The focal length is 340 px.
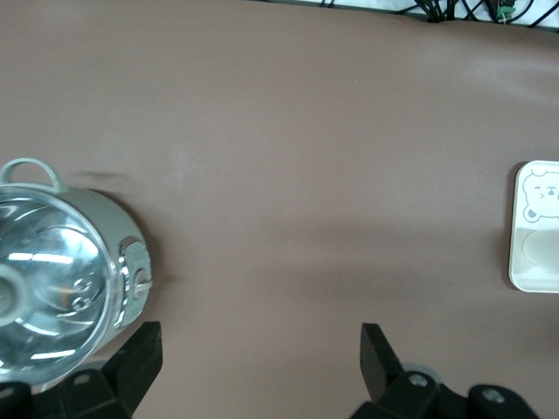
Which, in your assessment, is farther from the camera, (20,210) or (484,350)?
(484,350)

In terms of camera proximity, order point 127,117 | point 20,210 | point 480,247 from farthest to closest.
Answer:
1. point 480,247
2. point 127,117
3. point 20,210

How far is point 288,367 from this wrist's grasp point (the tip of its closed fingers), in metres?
0.439

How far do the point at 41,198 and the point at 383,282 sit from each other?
502 millimetres

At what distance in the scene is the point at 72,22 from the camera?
0.522 m

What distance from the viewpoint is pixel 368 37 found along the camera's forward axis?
0.549 meters

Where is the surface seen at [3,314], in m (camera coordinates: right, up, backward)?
(-0.301, -0.109, -0.362)

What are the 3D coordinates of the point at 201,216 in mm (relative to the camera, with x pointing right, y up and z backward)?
(-130, -6, -542)

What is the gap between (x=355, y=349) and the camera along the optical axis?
1.846 feet

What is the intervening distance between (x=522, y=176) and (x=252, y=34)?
19.92 inches

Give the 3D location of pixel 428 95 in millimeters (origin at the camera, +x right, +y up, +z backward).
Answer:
(242, 195, -557)

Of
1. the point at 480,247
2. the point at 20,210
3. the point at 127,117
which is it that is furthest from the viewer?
the point at 480,247

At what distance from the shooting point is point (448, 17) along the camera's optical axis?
556mm

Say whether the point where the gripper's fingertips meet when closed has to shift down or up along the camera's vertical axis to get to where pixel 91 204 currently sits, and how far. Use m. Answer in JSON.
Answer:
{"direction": "up", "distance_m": 0.073}

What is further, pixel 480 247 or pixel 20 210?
pixel 480 247

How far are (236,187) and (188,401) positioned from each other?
1.176ft

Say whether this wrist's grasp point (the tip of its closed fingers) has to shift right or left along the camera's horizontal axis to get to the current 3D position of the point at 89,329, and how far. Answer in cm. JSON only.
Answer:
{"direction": "left", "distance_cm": 24.5}

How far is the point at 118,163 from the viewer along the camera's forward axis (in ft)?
1.747

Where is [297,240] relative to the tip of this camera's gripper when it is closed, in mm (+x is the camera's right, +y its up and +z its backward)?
(35, 18, -388)

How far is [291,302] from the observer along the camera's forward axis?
55.4 cm

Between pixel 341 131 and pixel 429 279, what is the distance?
28.8cm

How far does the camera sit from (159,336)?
0.153m

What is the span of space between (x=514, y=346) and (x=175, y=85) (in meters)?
0.715

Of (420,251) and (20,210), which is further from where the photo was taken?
(420,251)

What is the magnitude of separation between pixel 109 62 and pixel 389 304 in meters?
0.597

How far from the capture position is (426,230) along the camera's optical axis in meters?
0.564

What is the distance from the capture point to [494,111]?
56.4 cm
